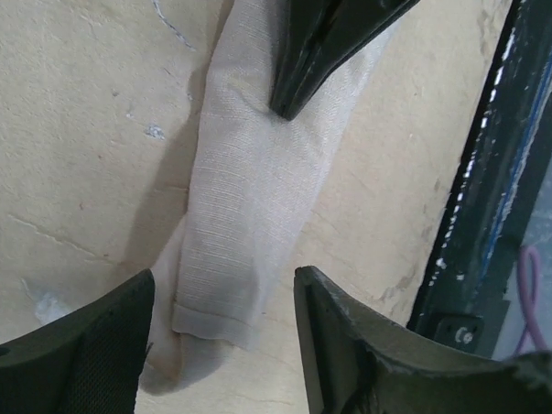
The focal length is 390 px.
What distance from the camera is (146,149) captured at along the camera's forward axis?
16.6 cm

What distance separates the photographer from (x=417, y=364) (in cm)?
7.1

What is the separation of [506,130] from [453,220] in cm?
8.4

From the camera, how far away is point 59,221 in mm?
152

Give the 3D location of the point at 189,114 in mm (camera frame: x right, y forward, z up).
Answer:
(-39, 174, 42)

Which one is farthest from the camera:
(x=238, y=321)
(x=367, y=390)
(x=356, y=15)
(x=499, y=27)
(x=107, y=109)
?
(x=499, y=27)

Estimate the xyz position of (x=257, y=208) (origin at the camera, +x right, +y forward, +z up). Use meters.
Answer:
(-0.009, 0.184, -0.001)

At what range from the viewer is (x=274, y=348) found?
0.23 m

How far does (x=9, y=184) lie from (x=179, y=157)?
0.07 meters

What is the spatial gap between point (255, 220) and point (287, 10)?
0.09 metres

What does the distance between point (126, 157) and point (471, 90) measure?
0.812 feet

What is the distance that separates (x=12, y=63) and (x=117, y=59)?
1.46 inches

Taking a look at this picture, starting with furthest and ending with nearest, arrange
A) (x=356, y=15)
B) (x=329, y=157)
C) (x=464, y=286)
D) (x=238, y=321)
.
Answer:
(x=464, y=286)
(x=329, y=157)
(x=238, y=321)
(x=356, y=15)

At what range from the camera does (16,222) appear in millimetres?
144

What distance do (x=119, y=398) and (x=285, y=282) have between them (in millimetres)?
131

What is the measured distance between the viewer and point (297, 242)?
22.6 cm

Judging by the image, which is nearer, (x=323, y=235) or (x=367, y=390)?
(x=367, y=390)

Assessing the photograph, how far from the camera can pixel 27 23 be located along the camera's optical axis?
0.13 m

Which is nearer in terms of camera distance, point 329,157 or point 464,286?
point 329,157

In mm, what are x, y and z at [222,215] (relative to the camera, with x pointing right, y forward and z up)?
(-24, 173, -4)

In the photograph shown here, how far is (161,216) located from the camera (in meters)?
0.18

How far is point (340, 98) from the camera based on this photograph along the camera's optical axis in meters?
0.20

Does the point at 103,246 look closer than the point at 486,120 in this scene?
Yes
